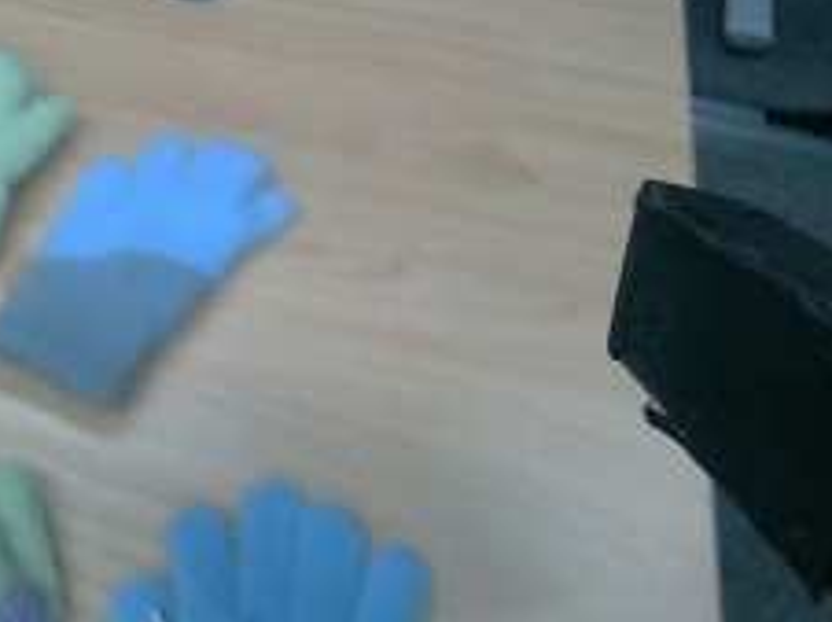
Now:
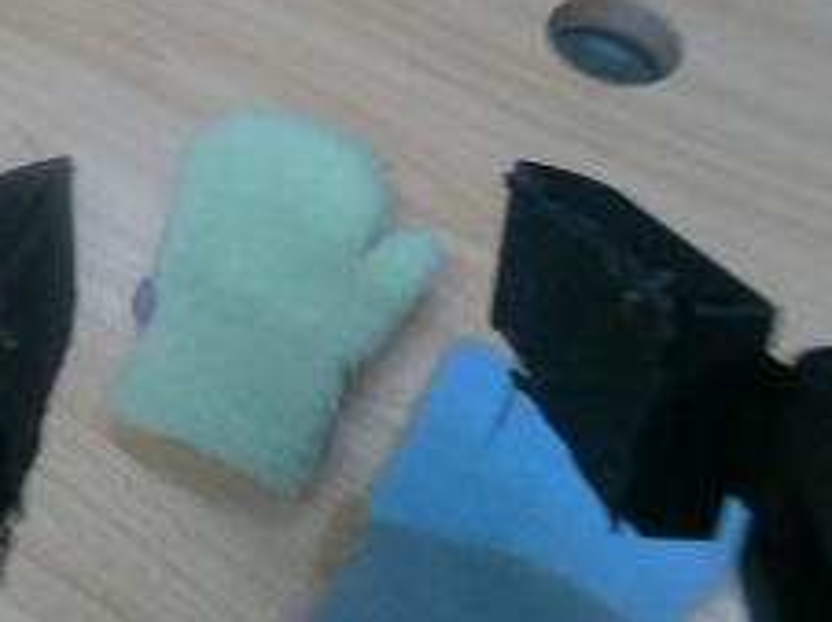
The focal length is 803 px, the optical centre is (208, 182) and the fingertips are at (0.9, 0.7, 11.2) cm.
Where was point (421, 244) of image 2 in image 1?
[56, 102]
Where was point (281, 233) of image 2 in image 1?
out of view
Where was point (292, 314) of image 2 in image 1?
out of view
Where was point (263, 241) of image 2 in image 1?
out of view
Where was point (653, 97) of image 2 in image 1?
[227, 3]
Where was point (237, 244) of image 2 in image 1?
out of view
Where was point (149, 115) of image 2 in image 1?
out of view
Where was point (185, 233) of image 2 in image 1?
out of view
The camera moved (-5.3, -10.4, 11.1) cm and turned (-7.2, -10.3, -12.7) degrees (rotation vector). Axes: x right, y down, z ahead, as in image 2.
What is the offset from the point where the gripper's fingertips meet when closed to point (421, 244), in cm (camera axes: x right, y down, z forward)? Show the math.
Match in image 1: (56, 102)
Lens distortion: small
Without the rotation = (56, 102) rotated by (7.2, 10.3, 12.7) degrees = (232, -15)
Disparity in y = -15 - 244 = -259 px
Pixels from centre = -15 - 182 = -197 px
Depth = (focal length * move down - pixels from centre * move ahead) / disparity = (803 * (-10.4) - (-197) * 11.1) / (-259) = (-8351.2 - (-2186.7)) / (-259) = -6164.5 / (-259) = 23.8 cm
Right of the camera = (x - centre x) * depth / focal length = (421 - 208) * 23.8 / 803 = 6.3 cm
Down from the camera = (y - centre y) * depth / focal length = (244 - 182) * 23.8 / 803 = 1.8 cm
Offset = (right, down, depth) - fingertips = (6.3, 1.8, 23.8) - (0.9, 0.7, 11.2) = (5.4, 1.1, 12.6) cm
Between the fingers? no
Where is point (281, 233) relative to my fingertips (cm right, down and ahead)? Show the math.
Match in image 1: out of view, so can't triangulate
Estimated depth: about 23.9 cm
Right of the camera = (x - centre x) * depth / focal length = (281 - 208) * 23.9 / 803 = 2.2 cm
Down from the camera = (y - centre y) * depth / focal length = (233 - 182) * 23.9 / 803 = 1.5 cm
Offset = (right, down, depth) - fingertips = (2.2, 1.5, 23.9) - (0.9, 0.7, 11.2) = (1.3, 0.8, 12.7) cm
Between the fingers? no
